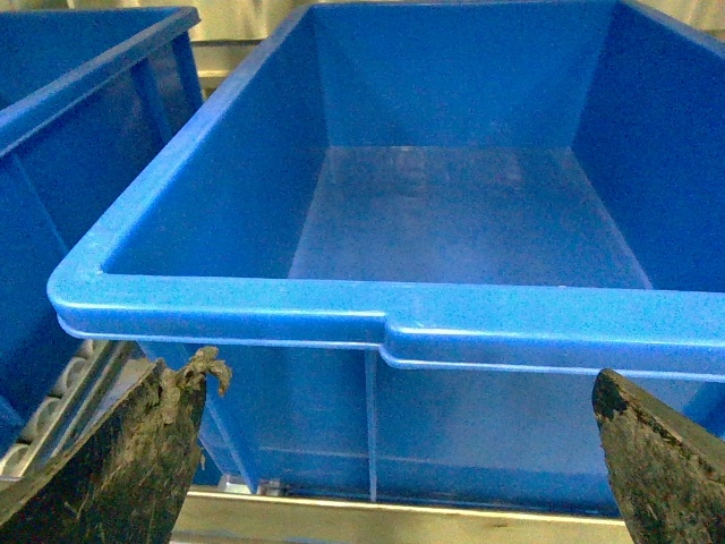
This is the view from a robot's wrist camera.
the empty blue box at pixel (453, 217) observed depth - 476 millimetres
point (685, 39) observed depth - 354 millimetres
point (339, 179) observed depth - 538 millimetres
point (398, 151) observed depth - 582 millimetres
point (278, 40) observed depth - 403 millimetres
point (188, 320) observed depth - 137 millimetres
